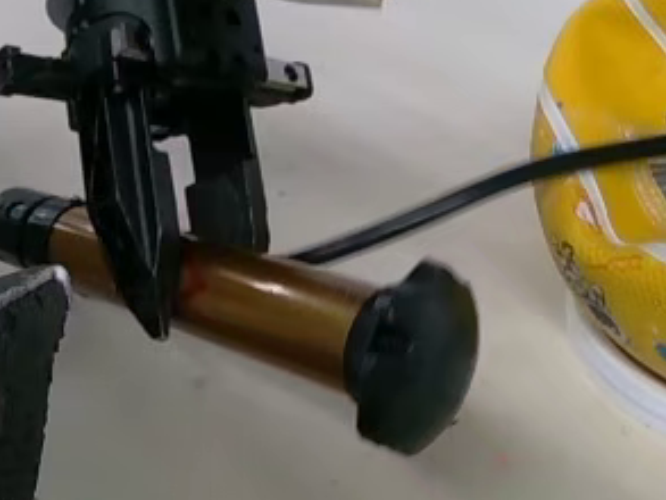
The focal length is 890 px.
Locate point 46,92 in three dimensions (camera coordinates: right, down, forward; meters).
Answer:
(-0.083, -0.045, 0.254)

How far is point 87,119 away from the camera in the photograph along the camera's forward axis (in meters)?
0.251

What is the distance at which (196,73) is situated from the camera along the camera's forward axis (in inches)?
10.07

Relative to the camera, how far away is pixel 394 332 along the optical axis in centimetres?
21.1

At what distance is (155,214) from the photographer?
9.61 inches

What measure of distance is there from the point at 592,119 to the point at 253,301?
0.479 ft

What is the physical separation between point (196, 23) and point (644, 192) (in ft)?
0.501

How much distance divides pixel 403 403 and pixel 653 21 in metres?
0.188

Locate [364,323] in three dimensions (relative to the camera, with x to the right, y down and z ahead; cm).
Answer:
(0.7, 1.8, 21.7)

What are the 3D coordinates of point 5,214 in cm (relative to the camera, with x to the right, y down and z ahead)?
(-11.1, -1.2, 29.8)

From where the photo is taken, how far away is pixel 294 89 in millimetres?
291

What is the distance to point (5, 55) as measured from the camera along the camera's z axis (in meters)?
0.245

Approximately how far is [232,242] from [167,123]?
1.68 inches

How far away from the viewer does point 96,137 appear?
24.9 cm

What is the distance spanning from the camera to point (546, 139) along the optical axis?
0.318m

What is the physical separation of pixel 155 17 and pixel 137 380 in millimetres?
129

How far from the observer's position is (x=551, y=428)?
0.306m

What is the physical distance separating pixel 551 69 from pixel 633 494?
150mm
